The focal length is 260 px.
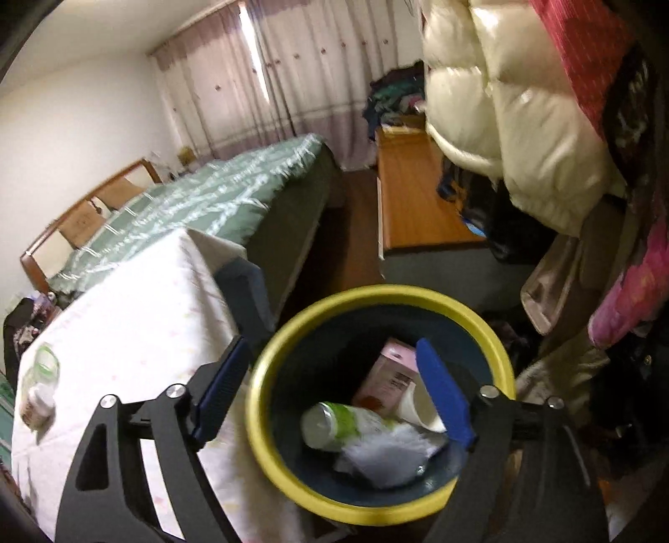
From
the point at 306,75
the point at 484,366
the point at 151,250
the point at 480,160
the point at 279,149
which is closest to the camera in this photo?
the point at 484,366

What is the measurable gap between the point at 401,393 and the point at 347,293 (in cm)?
14.8

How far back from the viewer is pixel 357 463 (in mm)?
250

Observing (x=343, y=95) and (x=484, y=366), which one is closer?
(x=484, y=366)

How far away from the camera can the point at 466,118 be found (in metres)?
0.219

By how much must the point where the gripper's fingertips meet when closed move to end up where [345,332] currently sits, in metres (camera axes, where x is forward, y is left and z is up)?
(0.164, -0.015, -0.032)

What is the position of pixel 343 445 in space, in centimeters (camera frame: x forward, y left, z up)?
(24.2, -1.3, -19.3)

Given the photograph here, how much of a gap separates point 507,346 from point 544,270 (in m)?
0.427

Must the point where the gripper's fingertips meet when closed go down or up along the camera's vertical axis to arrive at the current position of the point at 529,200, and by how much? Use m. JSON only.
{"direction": "up", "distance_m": 0.105}

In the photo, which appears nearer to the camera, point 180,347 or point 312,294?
point 180,347

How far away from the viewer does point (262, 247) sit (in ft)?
2.961

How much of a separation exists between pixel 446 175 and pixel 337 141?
2.275m

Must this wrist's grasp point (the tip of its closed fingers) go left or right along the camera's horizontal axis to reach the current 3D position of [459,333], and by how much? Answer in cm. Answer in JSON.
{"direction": "right", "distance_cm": 12.8}

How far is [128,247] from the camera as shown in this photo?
1113 mm

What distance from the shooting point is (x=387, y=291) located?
0.274 m

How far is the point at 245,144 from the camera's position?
2695 millimetres

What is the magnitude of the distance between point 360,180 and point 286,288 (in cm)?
187.3

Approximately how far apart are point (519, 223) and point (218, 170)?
2.099 m

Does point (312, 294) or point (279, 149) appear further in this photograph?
point (279, 149)

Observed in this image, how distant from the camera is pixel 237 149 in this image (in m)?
2.735

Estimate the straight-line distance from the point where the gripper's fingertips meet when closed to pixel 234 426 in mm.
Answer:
122

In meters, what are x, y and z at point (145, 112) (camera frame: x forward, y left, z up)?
(2.112, 2.359, 2.041)

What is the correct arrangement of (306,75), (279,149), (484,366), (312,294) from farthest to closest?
1. (306,75)
2. (279,149)
3. (312,294)
4. (484,366)

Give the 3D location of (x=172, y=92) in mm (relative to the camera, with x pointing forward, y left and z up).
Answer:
(2235, 2083, 2377)

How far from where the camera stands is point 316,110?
94.21 inches

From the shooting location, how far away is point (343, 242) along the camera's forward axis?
1.751m

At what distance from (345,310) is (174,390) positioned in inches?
8.83
